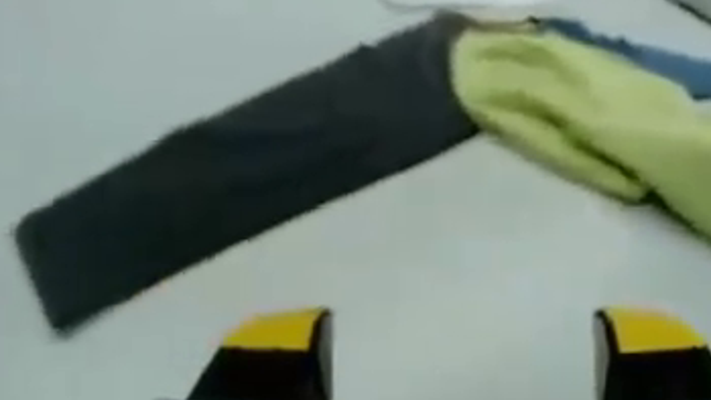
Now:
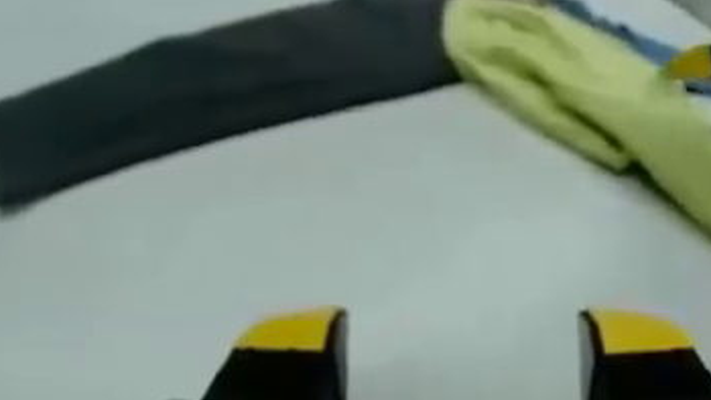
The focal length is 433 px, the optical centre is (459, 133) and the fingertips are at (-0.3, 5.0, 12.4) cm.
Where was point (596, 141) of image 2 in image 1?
[612, 175]
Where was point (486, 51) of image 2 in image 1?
[498, 96]
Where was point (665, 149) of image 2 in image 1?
[680, 172]
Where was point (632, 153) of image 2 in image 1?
[648, 182]
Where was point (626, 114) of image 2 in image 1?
[639, 141]
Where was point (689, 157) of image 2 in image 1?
[704, 176]
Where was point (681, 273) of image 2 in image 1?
[700, 294]
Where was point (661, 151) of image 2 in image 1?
[676, 175]
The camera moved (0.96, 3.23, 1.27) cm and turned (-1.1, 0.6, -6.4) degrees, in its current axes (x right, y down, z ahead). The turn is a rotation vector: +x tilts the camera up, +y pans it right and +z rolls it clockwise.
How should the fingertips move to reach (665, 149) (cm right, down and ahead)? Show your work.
Same point in image 1: (680, 172)
Lens distortion: too large to triangulate
Depth ≈ 27.0 cm
Right of the camera ≈ 14.0 cm
Down from the camera ≈ 1.1 cm
From the fingertips = (right, down, depth) − fingertips = (14.0, 1.1, 27.0) − (-0.3, 5.0, 12.4) = (14.3, -3.9, 14.6) cm
Between the fingers? no
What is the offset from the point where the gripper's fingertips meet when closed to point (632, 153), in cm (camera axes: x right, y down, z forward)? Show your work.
Same point in image 1: (648, 182)
Lens distortion: too large to triangulate
Depth ≈ 27.8 cm
Right of the camera ≈ 11.7 cm
Down from the camera ≈ 1.3 cm
From the fingertips = (right, down, depth) − fingertips = (11.7, 1.3, 27.8) − (-0.3, 5.0, 12.4) = (12.0, -3.7, 15.4) cm
Between the fingers? no
